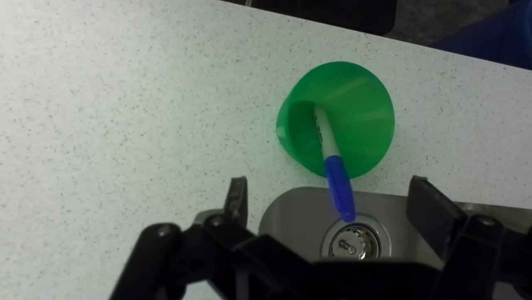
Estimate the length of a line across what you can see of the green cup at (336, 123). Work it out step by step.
Actual size ≈ 7.7 cm
Edges: (305, 166), (373, 74)
Size in the image = √((373 - 305)² + (166 - 74)²) = 114 px
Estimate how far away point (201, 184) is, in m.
0.258
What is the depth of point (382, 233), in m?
0.384
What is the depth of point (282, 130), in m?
0.223
